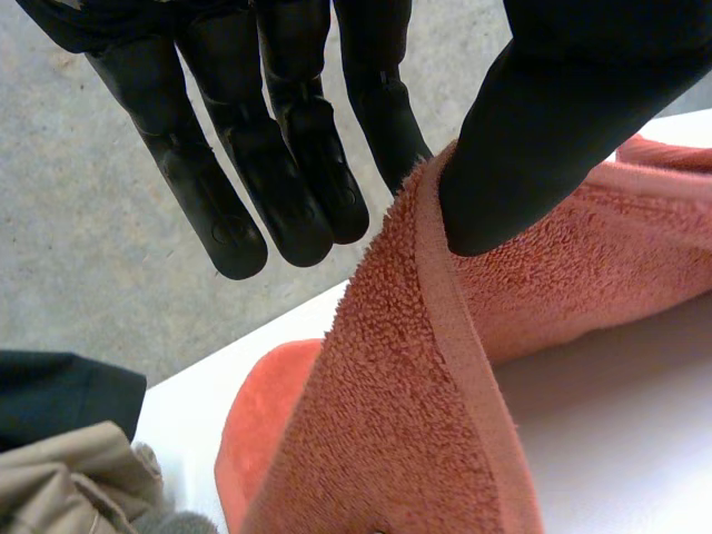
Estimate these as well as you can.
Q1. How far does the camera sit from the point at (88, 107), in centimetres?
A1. Roughly 52.6 centimetres.

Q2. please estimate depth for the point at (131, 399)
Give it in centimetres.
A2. Roughly 25.6 centimetres.

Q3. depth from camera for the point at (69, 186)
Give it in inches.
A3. Roughly 20.8 inches.

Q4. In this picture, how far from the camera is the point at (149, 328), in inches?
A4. Roughly 23.0 inches.

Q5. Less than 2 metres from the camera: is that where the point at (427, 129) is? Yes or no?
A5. Yes.

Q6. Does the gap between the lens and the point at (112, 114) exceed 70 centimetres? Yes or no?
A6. No.

